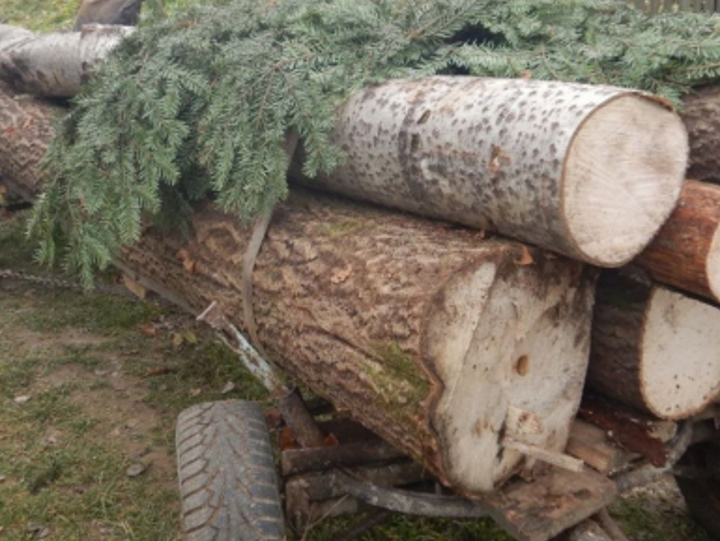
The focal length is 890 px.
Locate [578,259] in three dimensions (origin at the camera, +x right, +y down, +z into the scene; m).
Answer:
(0.53, -0.03, 2.11)

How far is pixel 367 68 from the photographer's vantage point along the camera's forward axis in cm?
290

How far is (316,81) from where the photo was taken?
284 cm

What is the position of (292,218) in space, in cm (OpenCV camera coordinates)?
(-22, -18, 299)

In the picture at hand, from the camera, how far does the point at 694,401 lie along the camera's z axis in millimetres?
2621

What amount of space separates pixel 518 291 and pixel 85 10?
665cm

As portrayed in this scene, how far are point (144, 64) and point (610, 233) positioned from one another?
1999mm

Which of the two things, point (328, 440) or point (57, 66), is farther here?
point (57, 66)

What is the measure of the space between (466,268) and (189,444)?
1.07 metres

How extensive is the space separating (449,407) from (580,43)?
135cm

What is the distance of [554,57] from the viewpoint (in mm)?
2693

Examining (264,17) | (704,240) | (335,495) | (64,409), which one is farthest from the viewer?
(64,409)

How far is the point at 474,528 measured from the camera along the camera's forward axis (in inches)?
134

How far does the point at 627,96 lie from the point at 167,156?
1587mm

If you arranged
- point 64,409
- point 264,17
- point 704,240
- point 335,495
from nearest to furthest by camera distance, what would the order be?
point 704,240 → point 335,495 → point 264,17 → point 64,409

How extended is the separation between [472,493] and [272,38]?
5.66ft

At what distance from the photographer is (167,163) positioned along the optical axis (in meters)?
2.98

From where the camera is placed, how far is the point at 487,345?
7.29ft

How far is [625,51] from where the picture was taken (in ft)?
8.60

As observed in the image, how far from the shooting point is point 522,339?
229cm

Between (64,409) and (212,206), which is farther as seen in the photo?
(64,409)

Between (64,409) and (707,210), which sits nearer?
(707,210)

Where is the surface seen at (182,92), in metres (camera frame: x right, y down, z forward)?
(-0.61, -0.61, 3.11)
